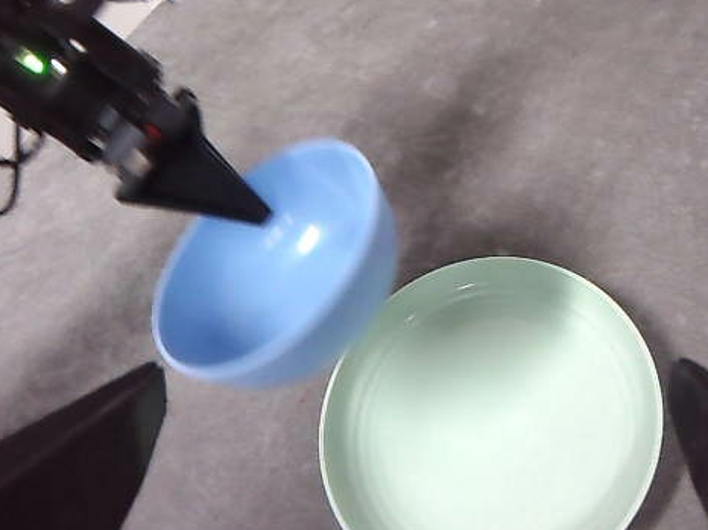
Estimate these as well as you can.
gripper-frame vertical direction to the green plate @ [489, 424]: Down.
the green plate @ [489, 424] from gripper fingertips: 29.7 centimetres.
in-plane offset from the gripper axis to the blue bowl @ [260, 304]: Left 9.5 centimetres; down 12.7 centimetres.
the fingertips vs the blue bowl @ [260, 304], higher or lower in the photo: Lower.
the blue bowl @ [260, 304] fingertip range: 30.8 centimetres.
